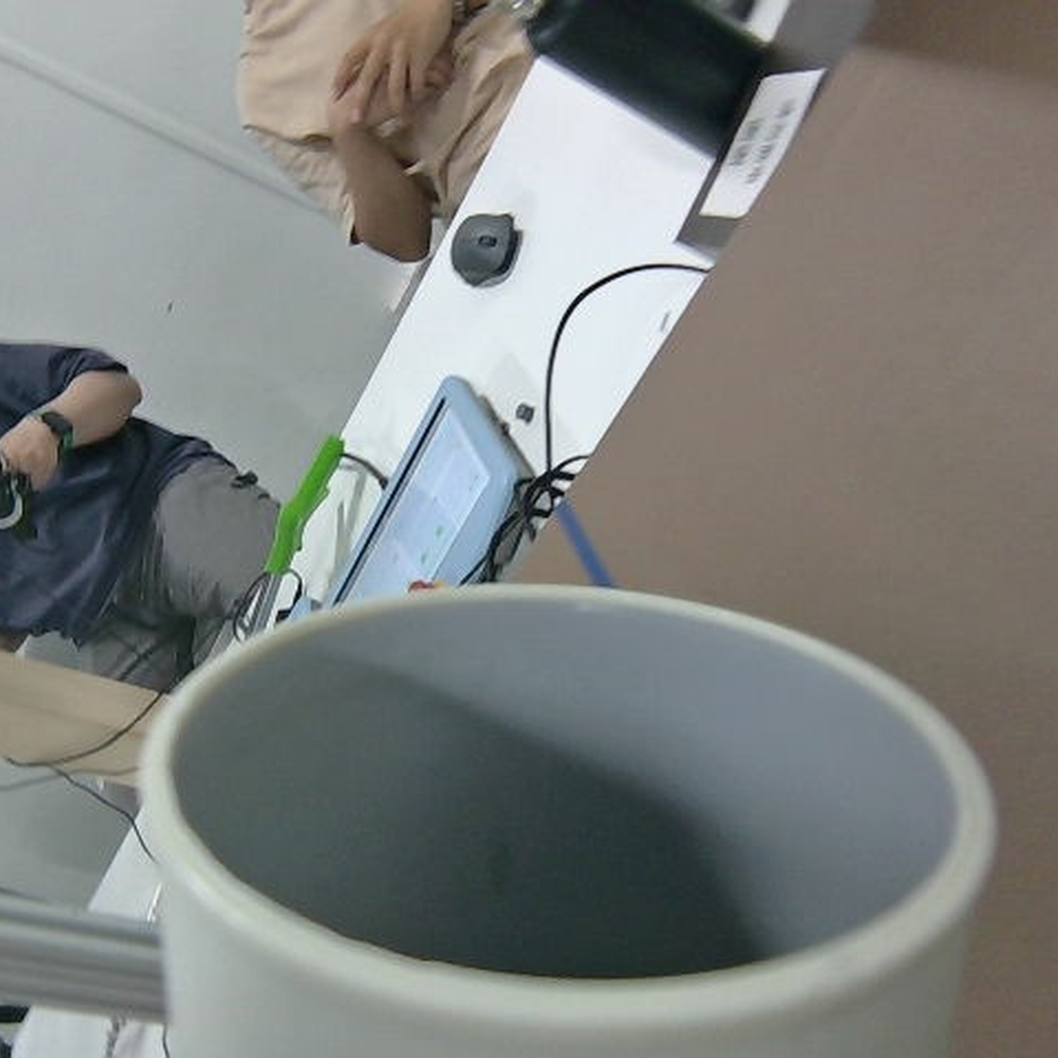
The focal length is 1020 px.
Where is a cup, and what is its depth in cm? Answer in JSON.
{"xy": [530, 821], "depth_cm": 14.7}
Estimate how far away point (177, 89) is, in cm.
213.2
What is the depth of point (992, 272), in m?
0.337
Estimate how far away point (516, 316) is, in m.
0.906
